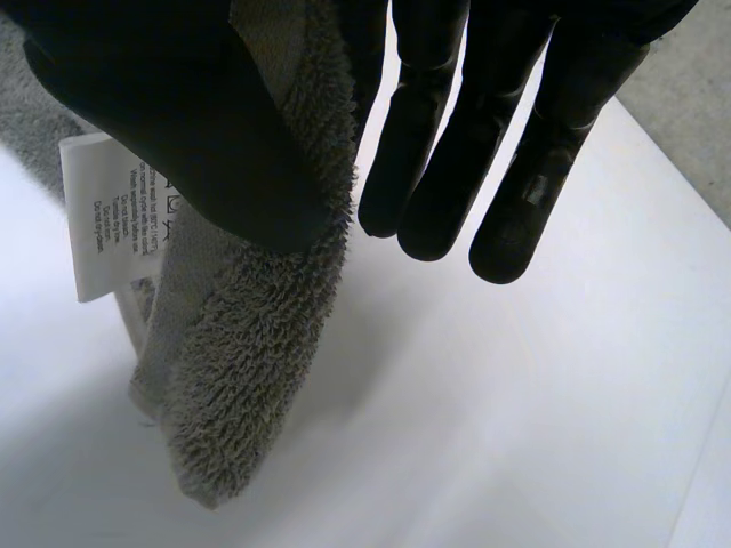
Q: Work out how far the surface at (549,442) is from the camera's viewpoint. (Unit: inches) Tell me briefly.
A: From where the picture was taken, the surface at (549,442) is about 10.7 inches away.
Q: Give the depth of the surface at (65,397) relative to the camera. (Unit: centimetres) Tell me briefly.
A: From the lens, the surface at (65,397) is about 17.3 centimetres away.
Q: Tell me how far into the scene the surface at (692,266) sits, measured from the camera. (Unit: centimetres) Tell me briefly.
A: The surface at (692,266) appears at a camera distance of 47.8 centimetres.
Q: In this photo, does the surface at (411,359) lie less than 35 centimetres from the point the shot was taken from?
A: yep
